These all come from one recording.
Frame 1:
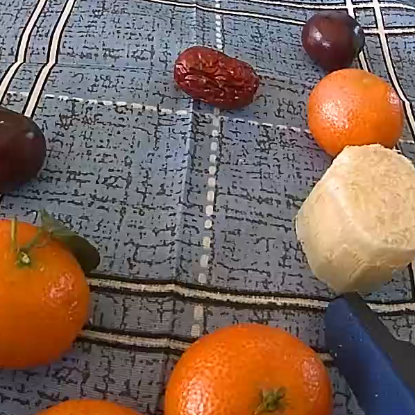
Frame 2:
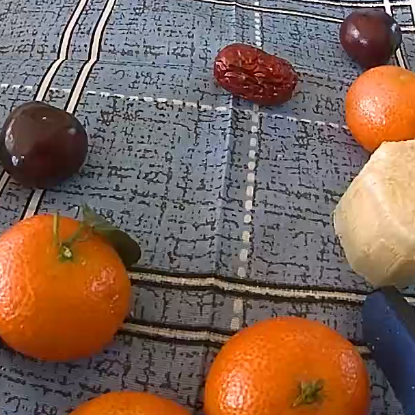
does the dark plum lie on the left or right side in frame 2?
right
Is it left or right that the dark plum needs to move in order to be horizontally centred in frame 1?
left
